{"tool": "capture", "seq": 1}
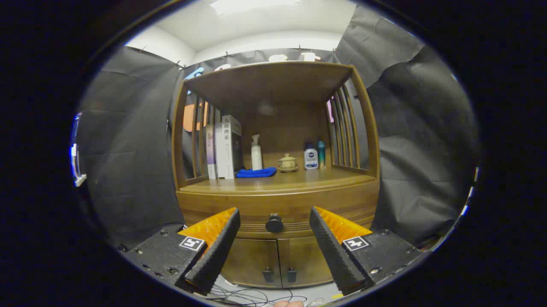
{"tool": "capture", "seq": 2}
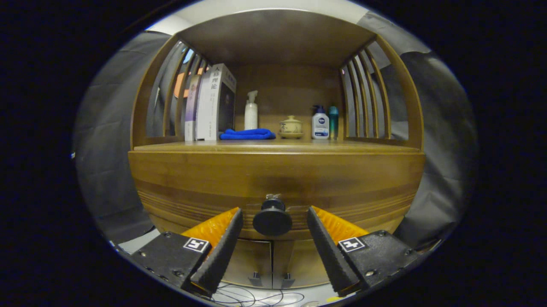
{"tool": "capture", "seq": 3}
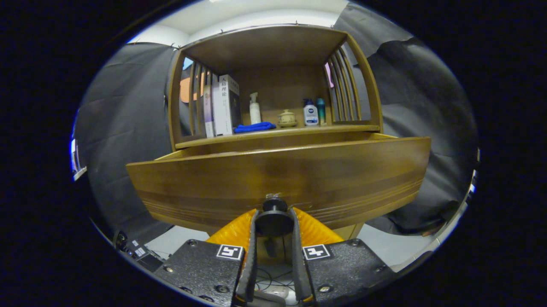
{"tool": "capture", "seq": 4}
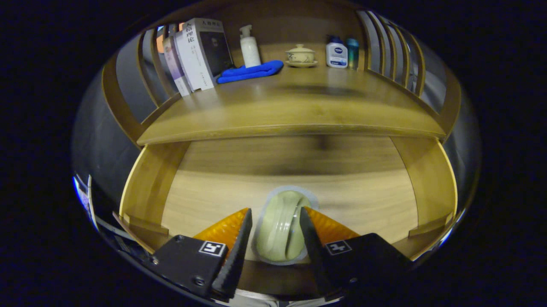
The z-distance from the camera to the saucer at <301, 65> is 10.3 inches.
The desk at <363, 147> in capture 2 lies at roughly 5.6 inches from the camera.
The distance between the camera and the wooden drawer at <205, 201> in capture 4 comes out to 7.8 inches.
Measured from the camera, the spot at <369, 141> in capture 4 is 9.6 inches away.
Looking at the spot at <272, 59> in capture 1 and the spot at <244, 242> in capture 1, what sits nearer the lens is the spot at <244, 242> in capture 1.
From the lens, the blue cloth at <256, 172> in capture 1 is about 19.2 inches away.
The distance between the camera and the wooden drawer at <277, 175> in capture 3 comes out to 4.7 inches.
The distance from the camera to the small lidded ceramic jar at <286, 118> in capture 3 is 20.7 inches.
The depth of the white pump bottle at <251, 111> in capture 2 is 16.8 inches.
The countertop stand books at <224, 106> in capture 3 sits 17.1 inches from the camera.
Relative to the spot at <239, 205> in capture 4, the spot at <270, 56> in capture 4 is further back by 4.3 inches.
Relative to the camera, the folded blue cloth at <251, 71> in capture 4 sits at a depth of 9.2 inches.
